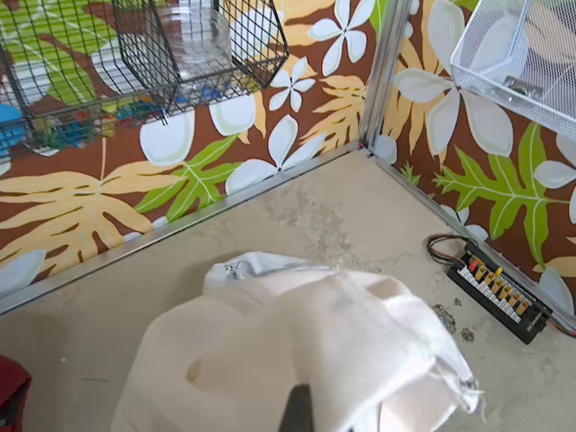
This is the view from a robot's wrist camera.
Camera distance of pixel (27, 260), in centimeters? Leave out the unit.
59.0
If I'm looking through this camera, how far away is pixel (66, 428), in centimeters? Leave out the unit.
48.1
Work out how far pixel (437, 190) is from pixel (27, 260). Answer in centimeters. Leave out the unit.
68.9
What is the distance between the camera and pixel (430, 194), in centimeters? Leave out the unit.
83.1
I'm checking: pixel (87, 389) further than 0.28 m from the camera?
Yep
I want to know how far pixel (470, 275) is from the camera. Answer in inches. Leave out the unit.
24.6
